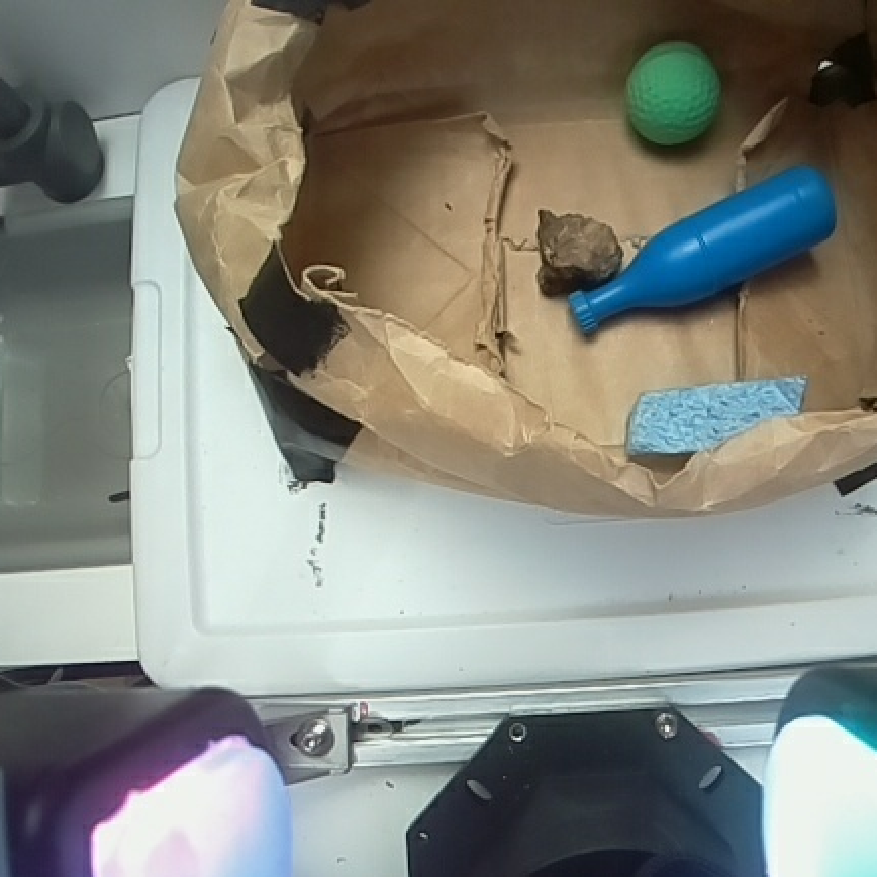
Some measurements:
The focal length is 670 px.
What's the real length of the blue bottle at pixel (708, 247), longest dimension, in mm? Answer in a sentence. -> The physical length of the blue bottle at pixel (708, 247) comes to roughly 113 mm.
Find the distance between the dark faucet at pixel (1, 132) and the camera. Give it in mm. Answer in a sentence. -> From where the picture was taken, the dark faucet at pixel (1, 132) is about 285 mm away.
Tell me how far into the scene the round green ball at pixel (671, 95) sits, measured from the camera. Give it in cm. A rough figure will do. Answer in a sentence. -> Looking through the camera, the round green ball at pixel (671, 95) is about 27 cm away.
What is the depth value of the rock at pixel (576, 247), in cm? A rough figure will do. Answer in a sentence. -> From where the picture was taken, the rock at pixel (576, 247) is about 27 cm away.
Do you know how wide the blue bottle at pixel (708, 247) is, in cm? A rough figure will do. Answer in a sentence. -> The physical width of the blue bottle at pixel (708, 247) comes out to 3 cm.
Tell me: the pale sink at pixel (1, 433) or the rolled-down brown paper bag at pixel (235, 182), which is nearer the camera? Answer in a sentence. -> Of the pale sink at pixel (1, 433) and the rolled-down brown paper bag at pixel (235, 182), the one in front from the camera's view is the rolled-down brown paper bag.
